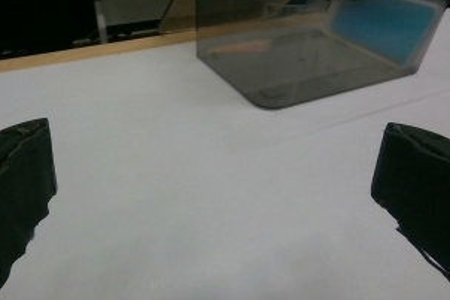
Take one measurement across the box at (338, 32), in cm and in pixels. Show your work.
True span ≈ 25.7 cm
Opposite edges: (197, 37), (435, 30)
Span in pixels = √((435 - 197)² + (37 - 30)²) = 238 px
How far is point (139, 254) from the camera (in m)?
0.188
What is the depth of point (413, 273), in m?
0.175
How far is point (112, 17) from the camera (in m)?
1.721
